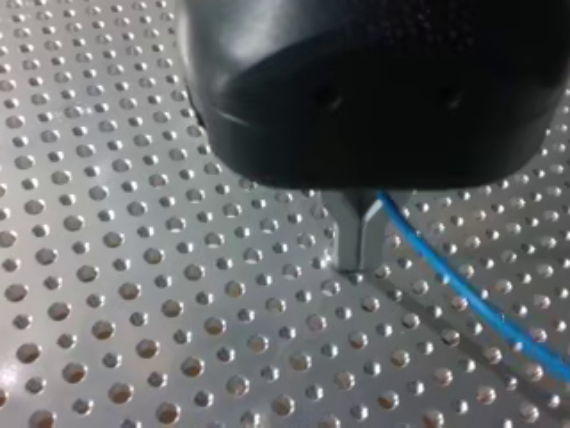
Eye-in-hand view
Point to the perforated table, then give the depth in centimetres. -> x=113, y=268, 24.5 centimetres
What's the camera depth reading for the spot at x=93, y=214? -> 26.0 centimetres
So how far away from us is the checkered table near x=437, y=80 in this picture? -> not in view
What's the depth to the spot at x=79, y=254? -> 25.1 centimetres
